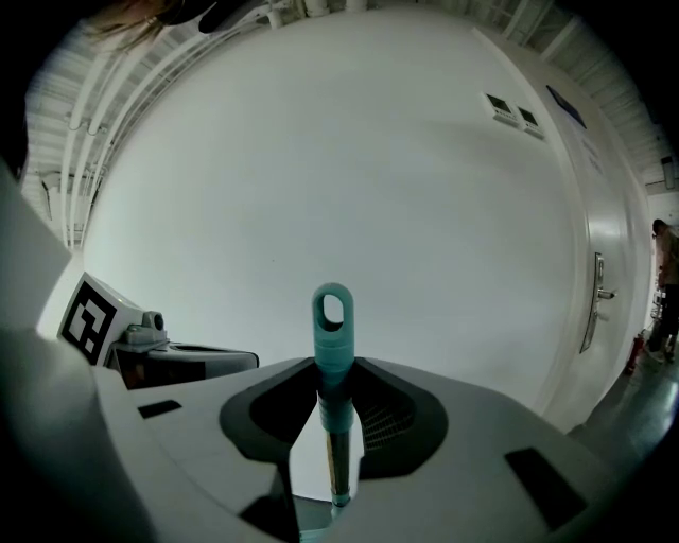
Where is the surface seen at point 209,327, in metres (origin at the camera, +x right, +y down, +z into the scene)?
(-0.308, 0.126, 0.309)

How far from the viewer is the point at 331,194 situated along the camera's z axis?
251 millimetres

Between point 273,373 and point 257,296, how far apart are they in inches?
9.66

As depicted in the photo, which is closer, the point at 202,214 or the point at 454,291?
the point at 454,291

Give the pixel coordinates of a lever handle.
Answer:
[596,295]

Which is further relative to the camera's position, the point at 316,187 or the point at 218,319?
the point at 218,319

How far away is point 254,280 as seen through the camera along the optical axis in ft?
0.927

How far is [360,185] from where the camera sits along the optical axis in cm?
24.3

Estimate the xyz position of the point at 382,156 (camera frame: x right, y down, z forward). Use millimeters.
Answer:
(74, -201, 233)

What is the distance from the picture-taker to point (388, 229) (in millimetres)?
242

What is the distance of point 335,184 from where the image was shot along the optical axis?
0.248 m

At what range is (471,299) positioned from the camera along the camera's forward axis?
22.9 cm

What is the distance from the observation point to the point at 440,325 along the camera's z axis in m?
0.240

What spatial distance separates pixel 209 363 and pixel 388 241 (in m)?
0.263

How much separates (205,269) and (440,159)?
522mm

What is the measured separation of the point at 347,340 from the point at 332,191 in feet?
0.783

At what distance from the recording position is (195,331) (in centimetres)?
31.9

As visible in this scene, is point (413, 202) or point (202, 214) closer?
point (413, 202)
